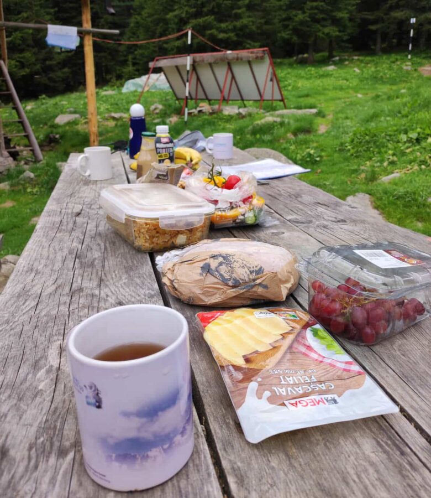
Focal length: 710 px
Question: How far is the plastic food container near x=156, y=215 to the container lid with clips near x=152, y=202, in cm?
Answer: approximately 6.4 centimeters

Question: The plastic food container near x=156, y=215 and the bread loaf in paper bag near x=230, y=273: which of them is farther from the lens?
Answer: the plastic food container

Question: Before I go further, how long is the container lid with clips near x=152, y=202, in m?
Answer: approximately 0.182 meters

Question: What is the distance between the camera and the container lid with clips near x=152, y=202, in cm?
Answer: approximately 112.7 centimeters

